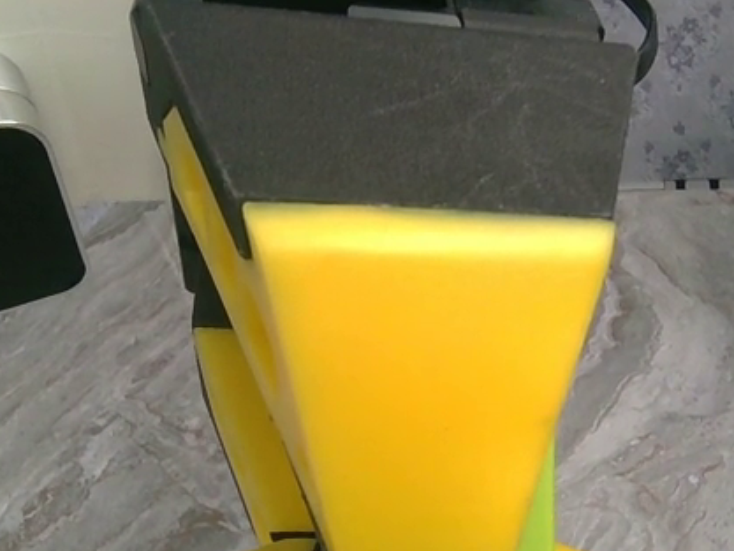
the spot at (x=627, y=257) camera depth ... 558 millimeters
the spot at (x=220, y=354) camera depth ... 122 millimeters
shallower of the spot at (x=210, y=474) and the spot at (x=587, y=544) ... the spot at (x=587, y=544)
